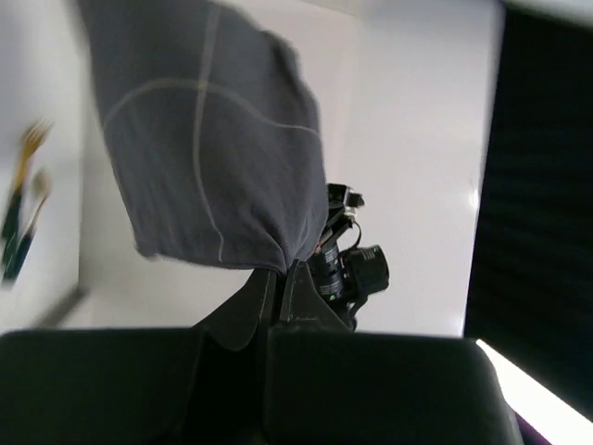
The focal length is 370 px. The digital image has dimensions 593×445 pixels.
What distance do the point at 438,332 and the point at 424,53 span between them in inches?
28.13

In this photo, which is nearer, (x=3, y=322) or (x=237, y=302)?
(x=237, y=302)

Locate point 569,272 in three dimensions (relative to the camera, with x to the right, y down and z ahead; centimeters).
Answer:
(111.9, 18.9, 147.6)

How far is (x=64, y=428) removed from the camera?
0.096 ft

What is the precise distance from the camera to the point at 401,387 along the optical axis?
0.03 m

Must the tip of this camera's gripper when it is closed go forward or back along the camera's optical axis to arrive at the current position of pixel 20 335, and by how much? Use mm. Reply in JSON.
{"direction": "back", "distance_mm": 115}

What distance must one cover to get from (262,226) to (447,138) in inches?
34.77

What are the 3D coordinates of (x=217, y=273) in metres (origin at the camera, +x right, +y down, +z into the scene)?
(-0.194, 0.117, 0.892)

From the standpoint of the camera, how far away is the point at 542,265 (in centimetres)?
160.4

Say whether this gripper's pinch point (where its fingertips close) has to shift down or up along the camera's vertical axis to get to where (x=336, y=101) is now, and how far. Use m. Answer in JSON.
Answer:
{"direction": "up", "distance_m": 0.308}

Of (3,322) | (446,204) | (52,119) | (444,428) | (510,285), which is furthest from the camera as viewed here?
(510,285)

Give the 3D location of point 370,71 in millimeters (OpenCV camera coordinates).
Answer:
(172, -361, 849)

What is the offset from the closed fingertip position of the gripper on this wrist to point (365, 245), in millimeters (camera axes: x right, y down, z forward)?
(180, 32, 769)

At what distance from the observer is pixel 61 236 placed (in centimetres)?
67.3

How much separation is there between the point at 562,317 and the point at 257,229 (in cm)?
178.6

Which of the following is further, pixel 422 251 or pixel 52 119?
pixel 422 251

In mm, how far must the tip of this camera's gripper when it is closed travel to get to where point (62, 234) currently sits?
682

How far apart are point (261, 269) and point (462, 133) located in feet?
3.02

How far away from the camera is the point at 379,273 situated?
55.8cm

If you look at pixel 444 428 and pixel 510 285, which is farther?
pixel 510 285

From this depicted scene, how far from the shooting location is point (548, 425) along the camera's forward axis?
50.18 inches

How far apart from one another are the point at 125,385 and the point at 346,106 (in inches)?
34.89

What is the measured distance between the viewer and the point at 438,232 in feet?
3.08

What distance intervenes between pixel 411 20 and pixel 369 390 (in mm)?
980

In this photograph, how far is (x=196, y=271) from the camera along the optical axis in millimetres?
882

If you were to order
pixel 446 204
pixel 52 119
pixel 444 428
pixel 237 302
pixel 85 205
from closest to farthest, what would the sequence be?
pixel 444 428 → pixel 237 302 → pixel 52 119 → pixel 85 205 → pixel 446 204

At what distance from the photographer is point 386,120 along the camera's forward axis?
0.87 meters
